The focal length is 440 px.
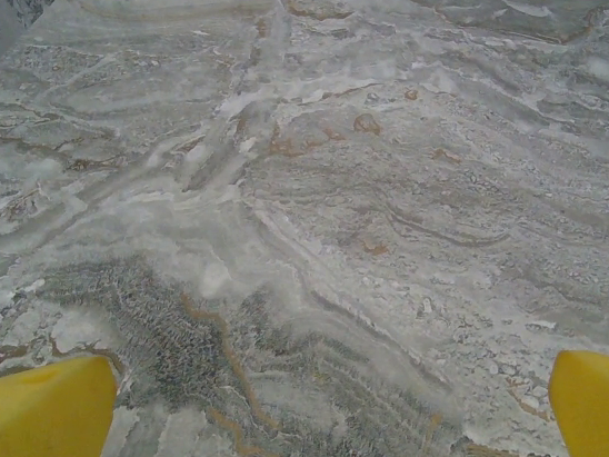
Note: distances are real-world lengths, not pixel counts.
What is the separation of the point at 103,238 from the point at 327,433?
12.3 cm

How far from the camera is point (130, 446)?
0.143 meters

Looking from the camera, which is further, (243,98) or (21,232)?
(243,98)

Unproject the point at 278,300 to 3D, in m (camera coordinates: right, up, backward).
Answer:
(-0.010, -0.028, -0.169)

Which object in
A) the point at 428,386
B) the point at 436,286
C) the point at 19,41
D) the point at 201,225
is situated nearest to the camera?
the point at 428,386

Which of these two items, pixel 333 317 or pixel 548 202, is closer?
pixel 333 317

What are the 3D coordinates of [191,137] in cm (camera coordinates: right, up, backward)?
(-5.8, 4.7, -22.5)

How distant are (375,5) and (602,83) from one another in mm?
150

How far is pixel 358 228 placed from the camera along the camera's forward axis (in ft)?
0.606

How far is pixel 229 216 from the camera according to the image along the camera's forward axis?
0.194m

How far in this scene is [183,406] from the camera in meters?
0.149

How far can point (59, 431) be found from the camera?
0.080m

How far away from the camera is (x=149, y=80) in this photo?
25.5 centimetres

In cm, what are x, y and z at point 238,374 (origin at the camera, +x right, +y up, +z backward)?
(-2.3, -5.0, -15.4)

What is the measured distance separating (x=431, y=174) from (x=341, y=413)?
4.42 inches

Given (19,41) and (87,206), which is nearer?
(87,206)

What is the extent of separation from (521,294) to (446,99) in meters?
0.115

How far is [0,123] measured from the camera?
0.242 meters

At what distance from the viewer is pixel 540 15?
0.270 m

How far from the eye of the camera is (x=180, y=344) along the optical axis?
0.530 feet

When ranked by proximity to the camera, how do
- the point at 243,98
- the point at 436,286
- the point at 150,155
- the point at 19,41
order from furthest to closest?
the point at 19,41, the point at 243,98, the point at 150,155, the point at 436,286

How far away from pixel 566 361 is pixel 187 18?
0.983 ft
